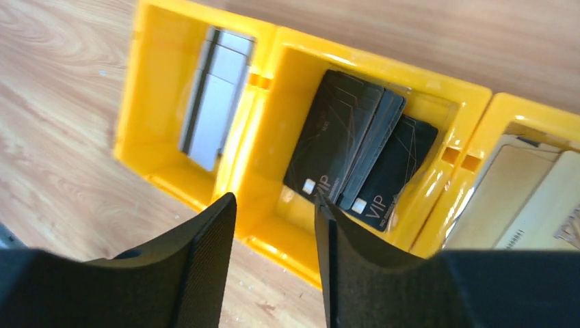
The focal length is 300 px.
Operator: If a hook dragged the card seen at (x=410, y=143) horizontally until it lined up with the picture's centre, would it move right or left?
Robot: Left
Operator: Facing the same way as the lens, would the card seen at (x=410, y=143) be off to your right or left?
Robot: Right
